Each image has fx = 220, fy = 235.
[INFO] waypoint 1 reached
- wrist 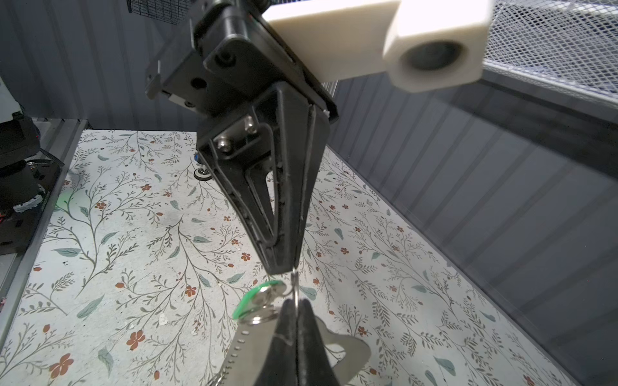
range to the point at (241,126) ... 113 millimeters
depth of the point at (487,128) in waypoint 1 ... 455 millimeters
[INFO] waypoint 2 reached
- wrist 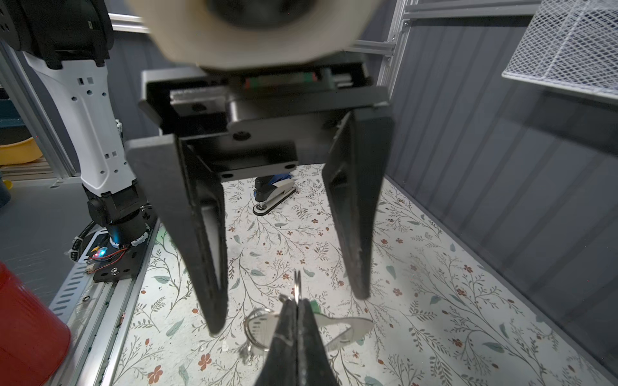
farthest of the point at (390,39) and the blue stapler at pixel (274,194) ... The point at (390,39)
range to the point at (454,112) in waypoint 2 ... 570 millimeters
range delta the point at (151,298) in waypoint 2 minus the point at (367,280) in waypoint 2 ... 280 millimeters
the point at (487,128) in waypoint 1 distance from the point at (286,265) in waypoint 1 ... 556 millimeters
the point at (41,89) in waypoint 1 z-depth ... 514 millimeters
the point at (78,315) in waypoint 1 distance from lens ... 262 millimeters
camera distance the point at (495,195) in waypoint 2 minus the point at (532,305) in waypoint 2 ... 68 millimeters
